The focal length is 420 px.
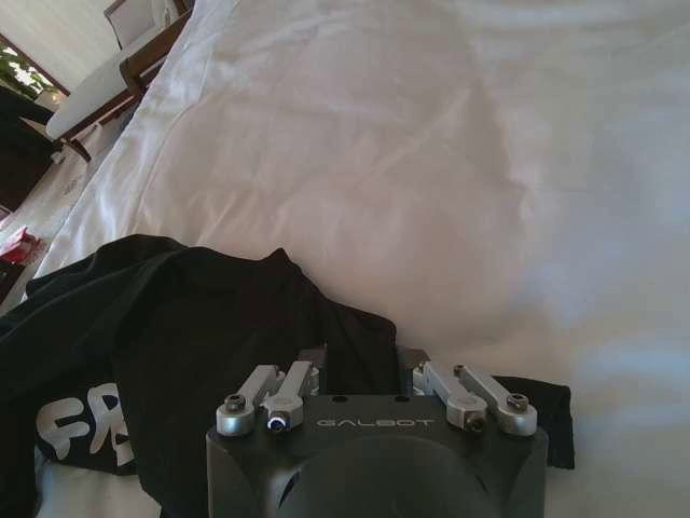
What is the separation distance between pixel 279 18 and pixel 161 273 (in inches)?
19.40

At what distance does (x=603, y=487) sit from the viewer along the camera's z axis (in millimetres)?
160

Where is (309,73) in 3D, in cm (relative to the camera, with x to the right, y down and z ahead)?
(-3.4, -21.3, 47.7)

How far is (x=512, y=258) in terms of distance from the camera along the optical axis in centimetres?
22.9

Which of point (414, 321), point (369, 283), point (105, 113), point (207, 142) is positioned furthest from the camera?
point (105, 113)

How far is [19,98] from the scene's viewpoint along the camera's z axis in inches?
152.43

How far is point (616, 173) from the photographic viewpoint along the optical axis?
0.735 ft

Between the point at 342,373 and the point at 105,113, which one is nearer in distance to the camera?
the point at 342,373

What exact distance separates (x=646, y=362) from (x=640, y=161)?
110 millimetres

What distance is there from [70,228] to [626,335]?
0.711m

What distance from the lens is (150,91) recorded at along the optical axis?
2.981 ft

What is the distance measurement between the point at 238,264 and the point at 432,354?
161mm

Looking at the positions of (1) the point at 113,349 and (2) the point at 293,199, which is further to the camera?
(2) the point at 293,199

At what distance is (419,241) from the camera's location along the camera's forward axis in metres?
0.268

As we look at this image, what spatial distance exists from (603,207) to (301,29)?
48.3 cm

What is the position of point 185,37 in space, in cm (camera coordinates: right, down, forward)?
(-37.3, -54.2, 101.2)

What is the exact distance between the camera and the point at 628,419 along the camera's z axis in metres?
0.166

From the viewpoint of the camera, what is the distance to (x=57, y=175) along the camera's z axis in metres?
3.917

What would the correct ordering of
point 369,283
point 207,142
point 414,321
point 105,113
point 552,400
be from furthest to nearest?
point 105,113, point 207,142, point 369,283, point 414,321, point 552,400

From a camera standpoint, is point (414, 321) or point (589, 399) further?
point (414, 321)

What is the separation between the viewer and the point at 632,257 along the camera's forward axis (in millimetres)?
197

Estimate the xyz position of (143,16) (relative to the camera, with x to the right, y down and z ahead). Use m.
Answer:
(-1.481, -1.848, 3.156)

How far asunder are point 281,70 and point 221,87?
4.96 inches
